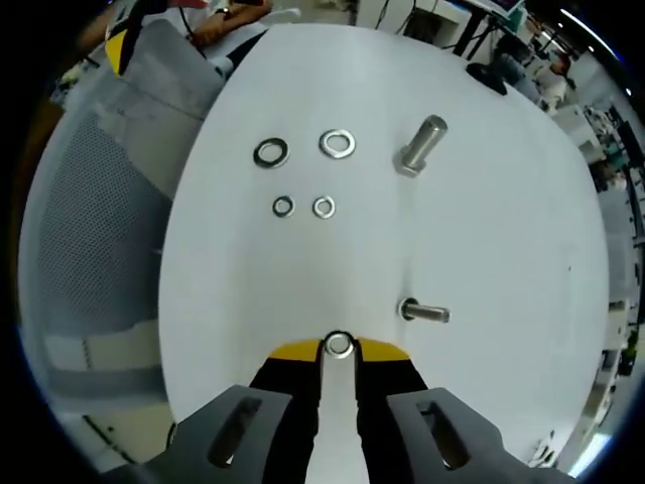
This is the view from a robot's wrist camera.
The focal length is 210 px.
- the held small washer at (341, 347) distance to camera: 0.120 m
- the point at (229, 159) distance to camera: 0.184 m
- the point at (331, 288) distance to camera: 0.167 m
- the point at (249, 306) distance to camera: 0.160 m
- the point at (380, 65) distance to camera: 0.233 m
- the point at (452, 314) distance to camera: 0.169 m
